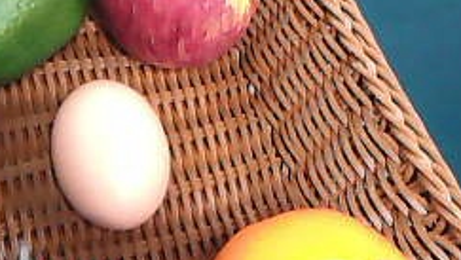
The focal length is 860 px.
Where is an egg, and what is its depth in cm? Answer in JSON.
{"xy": [107, 135], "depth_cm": 31.3}
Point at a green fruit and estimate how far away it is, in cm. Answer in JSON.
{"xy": [2, 2], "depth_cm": 32.9}
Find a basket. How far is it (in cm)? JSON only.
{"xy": [302, 118], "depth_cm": 35.9}
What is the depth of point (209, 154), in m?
0.363
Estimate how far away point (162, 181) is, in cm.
31.6
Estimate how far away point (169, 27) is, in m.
0.343
